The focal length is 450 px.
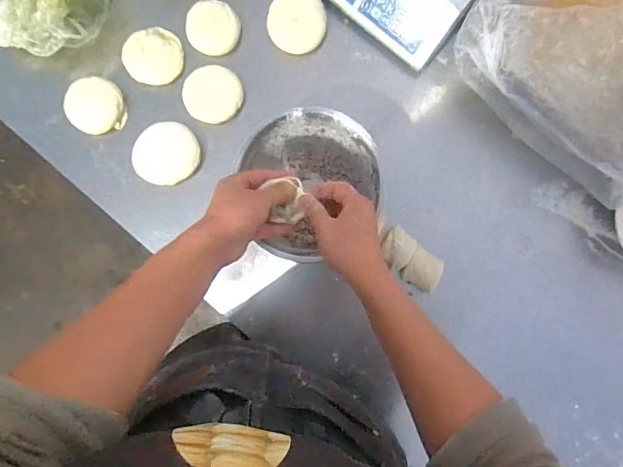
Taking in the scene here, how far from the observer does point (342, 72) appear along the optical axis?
0.71m

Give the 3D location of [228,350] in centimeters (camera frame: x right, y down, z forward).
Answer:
(-9.7, 14.3, 56.4)

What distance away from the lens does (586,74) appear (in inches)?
23.68

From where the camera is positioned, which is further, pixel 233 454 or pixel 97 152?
pixel 97 152

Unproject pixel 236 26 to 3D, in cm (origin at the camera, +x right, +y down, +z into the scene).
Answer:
(-10.9, -31.2, 69.9)

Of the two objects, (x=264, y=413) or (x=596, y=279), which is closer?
(x=264, y=413)

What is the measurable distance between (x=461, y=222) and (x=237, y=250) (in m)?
0.36

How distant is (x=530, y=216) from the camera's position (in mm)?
681

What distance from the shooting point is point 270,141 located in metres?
0.65

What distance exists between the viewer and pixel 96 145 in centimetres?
72.0

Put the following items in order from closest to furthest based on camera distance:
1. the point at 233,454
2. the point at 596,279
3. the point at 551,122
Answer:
1. the point at 233,454
2. the point at 551,122
3. the point at 596,279

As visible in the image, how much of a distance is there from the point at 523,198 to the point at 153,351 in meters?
0.56

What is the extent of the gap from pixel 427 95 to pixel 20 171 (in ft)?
4.68

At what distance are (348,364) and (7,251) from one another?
137.9 centimetres

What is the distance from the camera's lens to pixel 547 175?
68.3 cm

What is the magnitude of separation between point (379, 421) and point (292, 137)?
437mm

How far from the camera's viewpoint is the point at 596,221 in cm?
67.5

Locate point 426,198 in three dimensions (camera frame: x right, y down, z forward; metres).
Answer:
(0.181, -0.053, 0.687)

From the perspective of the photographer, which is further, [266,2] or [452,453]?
[266,2]

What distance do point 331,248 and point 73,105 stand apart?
467mm

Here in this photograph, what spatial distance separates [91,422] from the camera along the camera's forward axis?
34.8 centimetres

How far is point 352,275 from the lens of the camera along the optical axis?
20.09 inches

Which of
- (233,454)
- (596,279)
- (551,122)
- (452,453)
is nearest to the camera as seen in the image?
(233,454)
